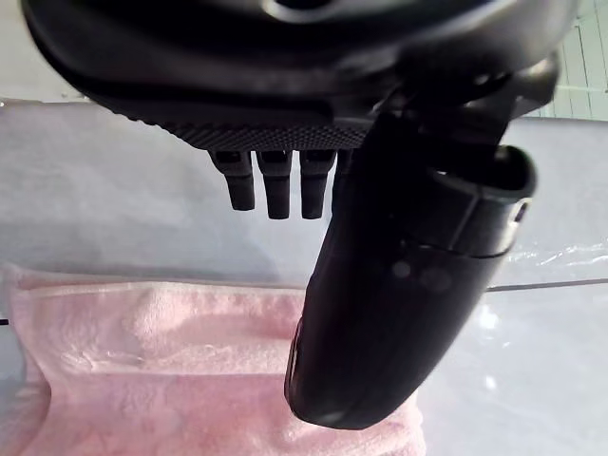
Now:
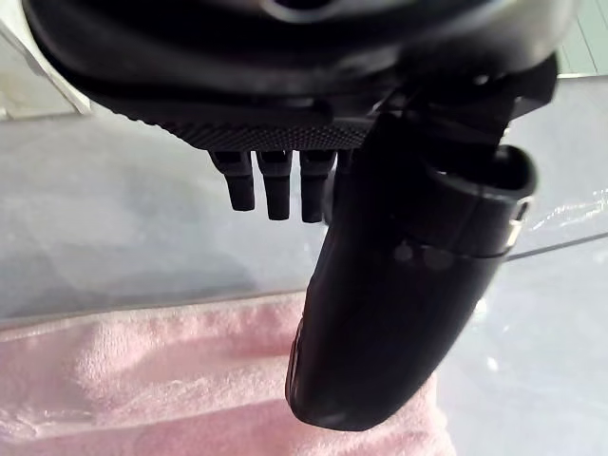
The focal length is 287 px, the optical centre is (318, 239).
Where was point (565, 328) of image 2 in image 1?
[552, 360]
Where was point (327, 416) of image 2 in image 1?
on the gripper
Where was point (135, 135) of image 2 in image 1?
hidden
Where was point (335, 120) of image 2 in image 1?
on the gripper
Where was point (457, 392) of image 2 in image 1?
[438, 399]
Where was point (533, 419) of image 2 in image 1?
[504, 435]
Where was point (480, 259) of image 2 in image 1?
on the gripper
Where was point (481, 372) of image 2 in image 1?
[463, 386]
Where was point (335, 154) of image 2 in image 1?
on the gripper
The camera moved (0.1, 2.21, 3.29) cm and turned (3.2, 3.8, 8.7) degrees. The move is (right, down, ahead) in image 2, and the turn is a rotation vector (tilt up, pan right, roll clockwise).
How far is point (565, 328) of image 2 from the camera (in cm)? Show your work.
In image 1: (552, 360)
Lens distortion: small
Without the rotation = (552, 360) rotated by (-3.2, -3.8, -8.7) degrees = (542, 338)
Shift in x = 542 - 565 = -23 px
Pixels from centre = 542 - 318 = 224 px
Depth = (focal length * move right - pixels from centre * move ahead) / shift = (287 * 0.1 - 224 * 3.29) / (-23) = (28.7 - 736.96) / (-23) = -708.26 / (-23) = 30.8 cm
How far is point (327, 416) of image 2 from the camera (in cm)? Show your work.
In image 1: it moves with the camera, so can't triangulate
Depth: about 8.9 cm
